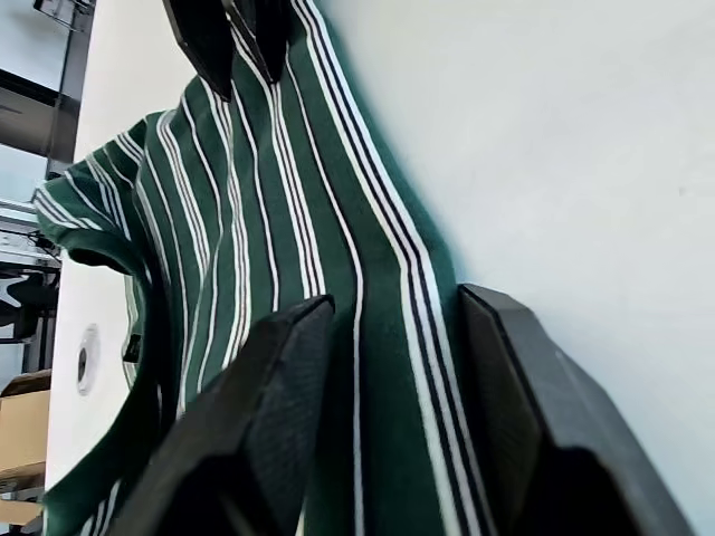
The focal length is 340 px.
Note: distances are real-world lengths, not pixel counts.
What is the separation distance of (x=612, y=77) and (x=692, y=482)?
0.09 m

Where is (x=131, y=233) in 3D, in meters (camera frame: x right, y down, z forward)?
(-0.163, -0.036, 0.234)

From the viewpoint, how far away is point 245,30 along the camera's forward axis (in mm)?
148

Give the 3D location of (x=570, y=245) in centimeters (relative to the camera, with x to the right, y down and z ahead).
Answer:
(4.9, -1.0, 8.3)

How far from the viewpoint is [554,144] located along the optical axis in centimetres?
8.8

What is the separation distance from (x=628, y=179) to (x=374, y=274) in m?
0.07

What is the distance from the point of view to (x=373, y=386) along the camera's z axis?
0.09 m

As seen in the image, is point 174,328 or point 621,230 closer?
point 621,230

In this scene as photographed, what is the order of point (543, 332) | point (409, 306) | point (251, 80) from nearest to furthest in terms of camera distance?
point (543, 332)
point (409, 306)
point (251, 80)

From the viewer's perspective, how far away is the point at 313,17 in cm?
14.9

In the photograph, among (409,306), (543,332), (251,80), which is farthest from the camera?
(251,80)

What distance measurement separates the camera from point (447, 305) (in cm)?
8.9

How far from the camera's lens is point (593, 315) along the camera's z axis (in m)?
0.08

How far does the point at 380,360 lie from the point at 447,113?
0.08m

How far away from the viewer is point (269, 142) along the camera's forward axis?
0.16 m

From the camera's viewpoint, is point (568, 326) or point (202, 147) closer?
point (568, 326)

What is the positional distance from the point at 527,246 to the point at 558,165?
0.02m

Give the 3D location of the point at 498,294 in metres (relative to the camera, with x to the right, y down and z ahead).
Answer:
(0.033, 0.002, 0.085)

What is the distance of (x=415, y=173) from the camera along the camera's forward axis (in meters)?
0.11

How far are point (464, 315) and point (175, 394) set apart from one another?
0.614 ft

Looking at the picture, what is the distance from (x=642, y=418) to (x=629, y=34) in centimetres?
9.0

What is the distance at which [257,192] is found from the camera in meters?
0.16
